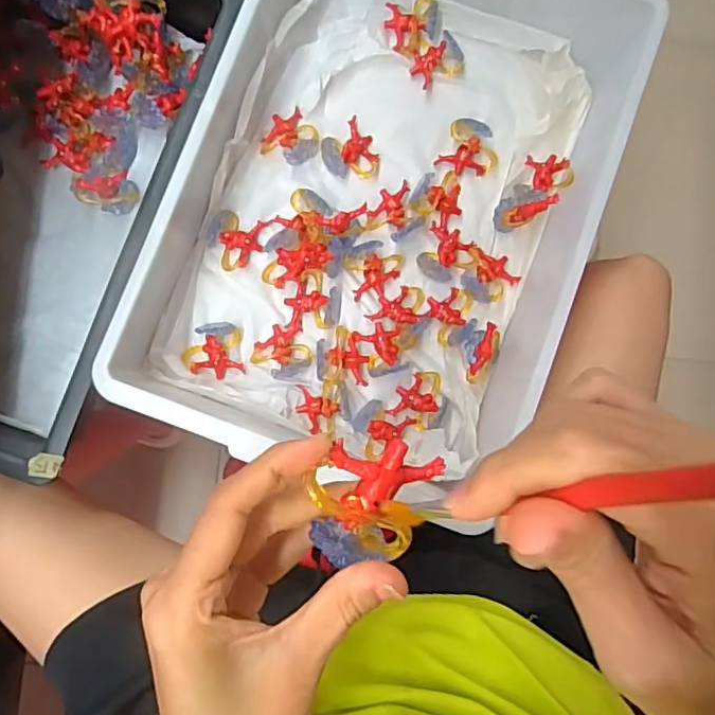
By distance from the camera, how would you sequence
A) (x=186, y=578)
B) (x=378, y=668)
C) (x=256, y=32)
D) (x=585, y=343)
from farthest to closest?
(x=585, y=343)
(x=256, y=32)
(x=378, y=668)
(x=186, y=578)

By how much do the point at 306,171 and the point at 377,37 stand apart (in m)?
0.156

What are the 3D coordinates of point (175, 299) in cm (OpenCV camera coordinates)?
(-16.9, -5.5, 54.9)

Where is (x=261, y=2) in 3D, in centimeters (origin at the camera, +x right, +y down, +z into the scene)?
(-8.3, -30.4, 49.9)

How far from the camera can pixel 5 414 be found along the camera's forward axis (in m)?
0.550

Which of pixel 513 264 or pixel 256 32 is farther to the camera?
pixel 513 264

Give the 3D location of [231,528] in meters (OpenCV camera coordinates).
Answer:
(-0.045, 0.060, 0.212)

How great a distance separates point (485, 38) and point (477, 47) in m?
0.011

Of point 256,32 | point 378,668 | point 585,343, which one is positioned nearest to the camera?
point 378,668

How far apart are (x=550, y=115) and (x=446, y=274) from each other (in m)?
0.185

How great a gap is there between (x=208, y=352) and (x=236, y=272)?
0.268ft

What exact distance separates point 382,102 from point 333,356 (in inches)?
10.53

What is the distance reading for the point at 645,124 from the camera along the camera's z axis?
1.293m

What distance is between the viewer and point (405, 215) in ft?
1.910

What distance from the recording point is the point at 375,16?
0.601 meters

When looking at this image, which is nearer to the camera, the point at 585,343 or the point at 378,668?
the point at 378,668

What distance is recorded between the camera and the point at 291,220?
574 millimetres

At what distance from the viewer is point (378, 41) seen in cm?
59.6

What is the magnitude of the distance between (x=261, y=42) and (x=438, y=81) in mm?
184

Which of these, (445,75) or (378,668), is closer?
(378,668)

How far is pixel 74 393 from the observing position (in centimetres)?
47.2

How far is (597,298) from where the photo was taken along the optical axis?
588 millimetres

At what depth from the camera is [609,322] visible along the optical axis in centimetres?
57.1
